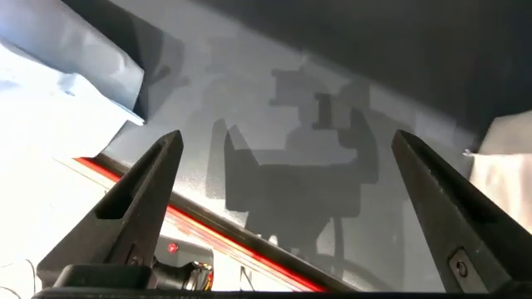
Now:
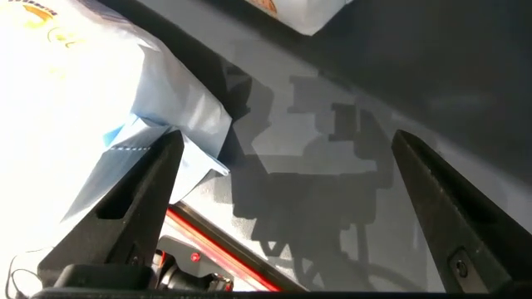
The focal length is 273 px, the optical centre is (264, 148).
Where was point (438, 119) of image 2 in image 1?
[329, 44]
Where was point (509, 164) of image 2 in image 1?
[395, 78]
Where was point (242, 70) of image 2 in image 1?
[143, 18]
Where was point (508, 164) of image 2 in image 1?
[394, 79]
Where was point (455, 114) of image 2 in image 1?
[344, 38]
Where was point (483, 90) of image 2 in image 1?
[368, 14]
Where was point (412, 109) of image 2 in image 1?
[305, 37]
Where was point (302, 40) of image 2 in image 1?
out of view
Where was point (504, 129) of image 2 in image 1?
[389, 48]
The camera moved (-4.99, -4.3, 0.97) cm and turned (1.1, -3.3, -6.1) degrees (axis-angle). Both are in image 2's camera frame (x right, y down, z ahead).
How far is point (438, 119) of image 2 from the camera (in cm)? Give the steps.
Match in image 1: (329, 44)
Lens distortion: small
Corrected for the turn = (329, 44) rotated by (-1.1, 3.3, 6.1) degrees = (356, 57)
Disparity in x = 356 - 438 = -82 px
Pixels from centre = 356 - 264 = 92 px
Depth = (focal length * move right - pixels from centre * move ahead) / disparity = (273 * (-4.99) - 92 * 0.97) / (-82) = (-1362.27 - 89.24) / (-82) = -1451.51 / (-82) = 17.7 cm
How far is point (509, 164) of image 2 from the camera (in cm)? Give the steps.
Match in image 1: (395, 78)
Lens distortion: small
Corrected for the turn = (395, 78) rotated by (-1.1, 3.3, 6.1) degrees = (421, 97)
Disparity in x = 421 - 509 = -88 px
Pixels from centre = 421 - 264 = 157 px
Depth = (focal length * move right - pixels from centre * move ahead) / disparity = (273 * (-4.99) - 157 * 0.97) / (-88) = (-1362.27 - 152.29) / (-88) = -1514.56 / (-88) = 17.2 cm
